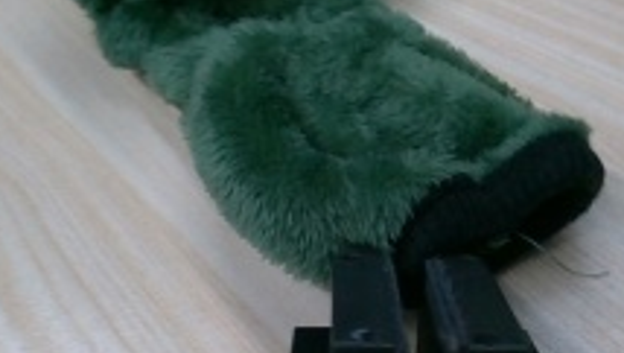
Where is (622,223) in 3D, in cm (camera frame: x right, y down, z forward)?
(6.1, 0.9, 12.1)

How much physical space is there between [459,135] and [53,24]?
0.150 metres

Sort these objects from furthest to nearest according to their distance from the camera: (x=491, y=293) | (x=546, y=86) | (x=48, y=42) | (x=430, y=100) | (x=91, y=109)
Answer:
1. (x=48, y=42)
2. (x=91, y=109)
3. (x=546, y=86)
4. (x=430, y=100)
5. (x=491, y=293)

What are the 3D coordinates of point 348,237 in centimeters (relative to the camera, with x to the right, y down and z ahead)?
(0.6, 0.9, 9.5)

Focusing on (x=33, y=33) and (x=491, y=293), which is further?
(x=33, y=33)

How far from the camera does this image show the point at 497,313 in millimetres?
76

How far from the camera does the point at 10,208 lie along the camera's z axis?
16.0 cm

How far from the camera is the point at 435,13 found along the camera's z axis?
6.60 inches

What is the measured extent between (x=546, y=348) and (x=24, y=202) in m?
0.127

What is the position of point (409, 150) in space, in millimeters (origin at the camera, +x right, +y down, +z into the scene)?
(15, -4, 99)

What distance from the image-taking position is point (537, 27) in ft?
0.515

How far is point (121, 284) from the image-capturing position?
139 mm

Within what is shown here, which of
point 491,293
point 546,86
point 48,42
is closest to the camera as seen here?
point 491,293

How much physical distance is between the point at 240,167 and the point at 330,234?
0.059 ft

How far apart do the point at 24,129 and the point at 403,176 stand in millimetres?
123

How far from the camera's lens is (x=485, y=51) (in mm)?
156

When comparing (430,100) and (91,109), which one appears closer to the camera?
(430,100)

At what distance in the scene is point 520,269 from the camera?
0.373 ft

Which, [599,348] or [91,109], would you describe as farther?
[91,109]

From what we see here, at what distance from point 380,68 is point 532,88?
0.171 ft

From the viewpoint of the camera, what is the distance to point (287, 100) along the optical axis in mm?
111

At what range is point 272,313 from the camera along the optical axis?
126 millimetres

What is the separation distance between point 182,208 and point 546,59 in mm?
92
